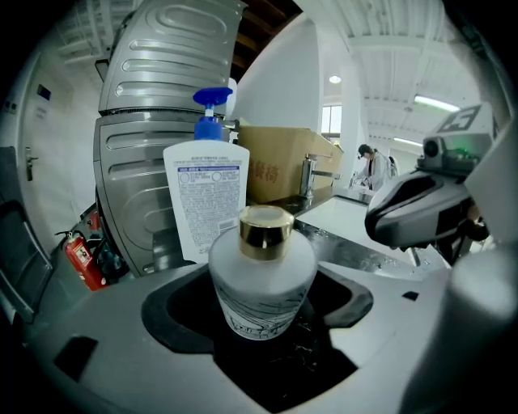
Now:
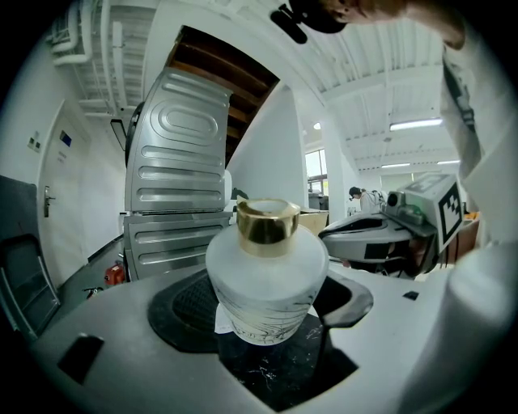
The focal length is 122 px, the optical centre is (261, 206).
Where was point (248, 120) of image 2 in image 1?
[257, 50]
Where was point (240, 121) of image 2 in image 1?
[249, 49]
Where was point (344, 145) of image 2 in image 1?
[362, 102]
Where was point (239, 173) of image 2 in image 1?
[241, 106]
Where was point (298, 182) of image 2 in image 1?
[312, 117]
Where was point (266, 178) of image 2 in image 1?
[274, 112]
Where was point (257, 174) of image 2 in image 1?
[264, 108]
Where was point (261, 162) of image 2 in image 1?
[270, 95]
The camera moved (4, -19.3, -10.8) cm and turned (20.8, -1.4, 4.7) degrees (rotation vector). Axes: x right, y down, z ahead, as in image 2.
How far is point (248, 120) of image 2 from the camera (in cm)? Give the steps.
Same point in image 1: (257, 50)
Lens distortion: too large to triangulate
Estimated depth: about 147.5 cm
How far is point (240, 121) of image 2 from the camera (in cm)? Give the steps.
Same point in image 1: (249, 49)
Lens distortion: too large to triangulate
Estimated depth: about 144.5 cm
